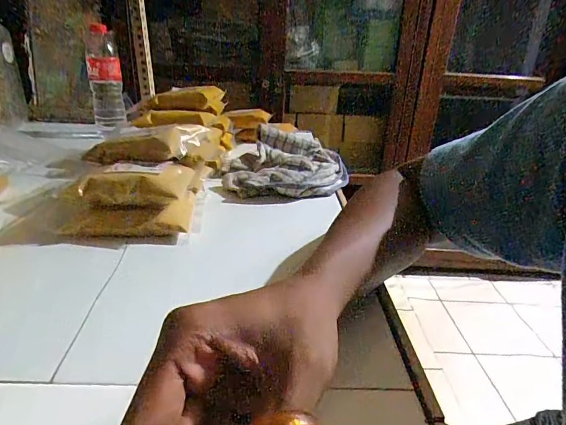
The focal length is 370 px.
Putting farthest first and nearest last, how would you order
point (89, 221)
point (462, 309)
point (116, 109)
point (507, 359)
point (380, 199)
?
point (462, 309) > point (507, 359) > point (116, 109) > point (89, 221) > point (380, 199)

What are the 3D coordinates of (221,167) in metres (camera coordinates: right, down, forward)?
(-0.101, -0.074, 0.609)

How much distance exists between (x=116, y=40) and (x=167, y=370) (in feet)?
3.114

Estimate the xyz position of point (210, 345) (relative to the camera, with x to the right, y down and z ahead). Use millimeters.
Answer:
(-31, 57, 160)

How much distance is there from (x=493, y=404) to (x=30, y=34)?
5.718 feet

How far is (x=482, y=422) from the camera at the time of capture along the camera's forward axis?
1179 mm

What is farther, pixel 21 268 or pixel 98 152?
pixel 98 152

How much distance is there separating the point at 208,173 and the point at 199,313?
0.425 meters

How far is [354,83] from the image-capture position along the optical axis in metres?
1.305

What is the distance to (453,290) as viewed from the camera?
4.976 feet

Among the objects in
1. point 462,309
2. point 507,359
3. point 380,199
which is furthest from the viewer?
point 462,309

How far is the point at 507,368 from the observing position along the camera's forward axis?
4.068ft

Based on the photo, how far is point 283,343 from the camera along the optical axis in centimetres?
16.9

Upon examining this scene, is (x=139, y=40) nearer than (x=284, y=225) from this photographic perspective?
No

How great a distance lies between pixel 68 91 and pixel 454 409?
61.61 inches

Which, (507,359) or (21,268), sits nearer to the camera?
(21,268)

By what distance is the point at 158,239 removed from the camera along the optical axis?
0.412 metres

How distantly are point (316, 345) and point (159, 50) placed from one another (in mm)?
1055

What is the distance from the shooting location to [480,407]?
3.936ft

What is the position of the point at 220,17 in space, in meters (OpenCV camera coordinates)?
(-0.083, -0.260, 0.494)

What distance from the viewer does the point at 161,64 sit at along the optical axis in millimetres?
1027

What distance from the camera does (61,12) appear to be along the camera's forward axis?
0.899 metres
